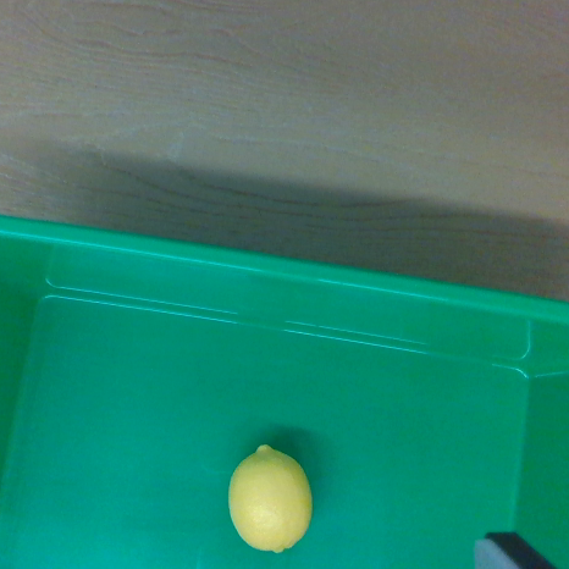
Operator: From what you can see, is the yellow lemon narrow enough to fit between fingers opened to 5 in?
Robot: Yes
Operator: To get to the glossy green plastic bin near (90, 376), must the yellow lemon move right or left in the picture?
Robot: Left
Operator: Relative to the glossy green plastic bin near (90, 376), is the yellow lemon up or down in the image?
Robot: Down
